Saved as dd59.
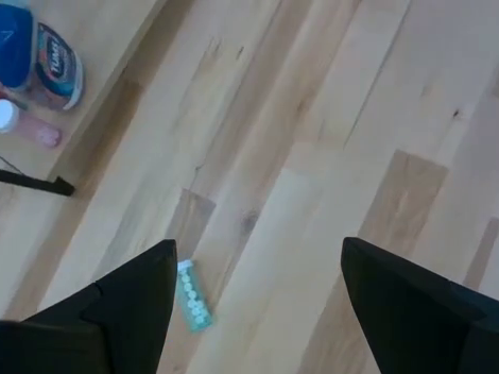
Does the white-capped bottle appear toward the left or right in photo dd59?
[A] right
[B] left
B
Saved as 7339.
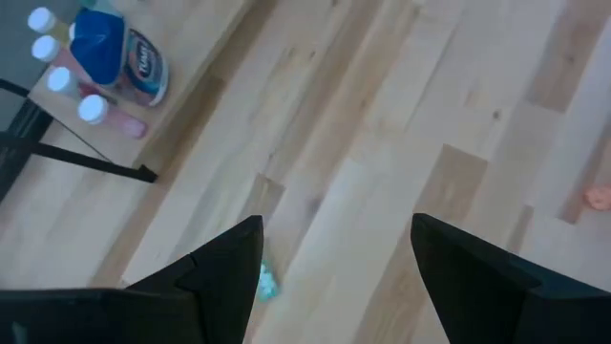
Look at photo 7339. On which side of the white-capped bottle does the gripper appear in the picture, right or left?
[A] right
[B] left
A
